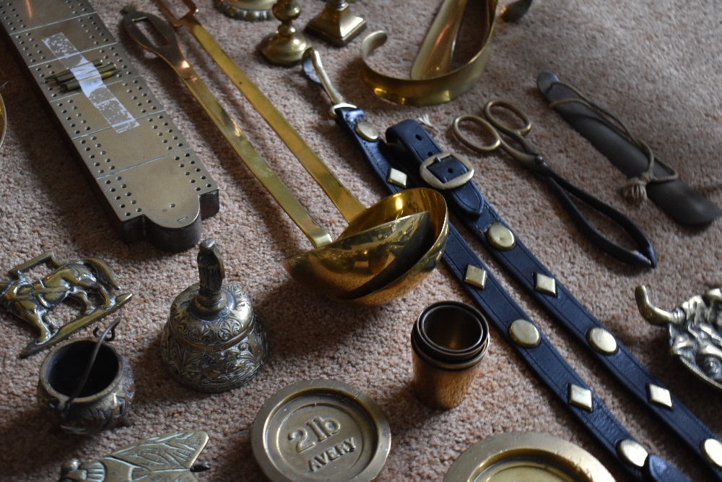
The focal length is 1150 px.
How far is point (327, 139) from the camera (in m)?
1.062
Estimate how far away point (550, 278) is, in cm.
95.2
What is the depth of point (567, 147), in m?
1.088
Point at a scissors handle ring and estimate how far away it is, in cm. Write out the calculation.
Location: (485, 128)
Endpoints: (453, 120), (498, 146)
Span in pixels = sqrt((498 - 453)**2 + (146 - 120)**2) = 52 px
Actual span ~ 4.8 cm
Distance = focal length * actual span / span in pixels = 1150 * 4.8 / 52 = 106.2 cm
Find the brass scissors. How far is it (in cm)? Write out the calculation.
Location: (555, 181)
Endpoints: (460, 115), (653, 266)
Span in pixels = sqrt((653 - 460)**2 + (266 - 115)**2) = 245 px
Actual span ~ 22.1 cm
Distance = focal length * actual span / span in pixels = 1150 * 22.1 / 245 = 103.7 cm
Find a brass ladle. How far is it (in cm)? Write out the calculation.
Location: (369, 233)
Endpoints: (123, 22), (415, 285)
Span in pixels = sqrt((415 - 123)**2 + (285 - 22)**2) = 393 px
Actual span ~ 30.1 cm
Distance = focal length * actual span / span in pixels = 1150 * 30.1 / 393 = 88.1 cm
